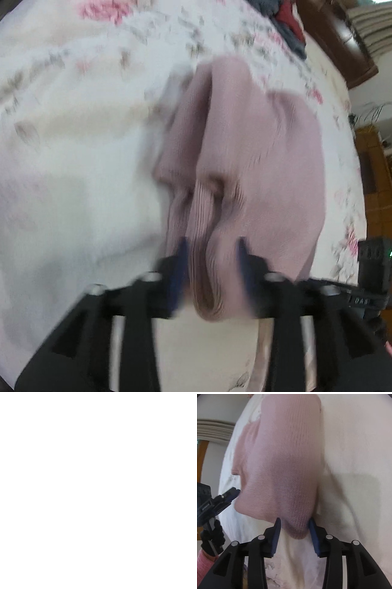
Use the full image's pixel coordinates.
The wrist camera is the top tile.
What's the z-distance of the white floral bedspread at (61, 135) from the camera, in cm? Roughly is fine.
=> 10
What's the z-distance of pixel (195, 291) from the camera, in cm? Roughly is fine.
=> 12
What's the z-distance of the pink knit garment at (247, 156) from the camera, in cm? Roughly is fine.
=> 16
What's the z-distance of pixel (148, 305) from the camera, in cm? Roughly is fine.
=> 6
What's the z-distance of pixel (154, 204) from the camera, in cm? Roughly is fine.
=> 14
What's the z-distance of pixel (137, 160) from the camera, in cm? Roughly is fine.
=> 14
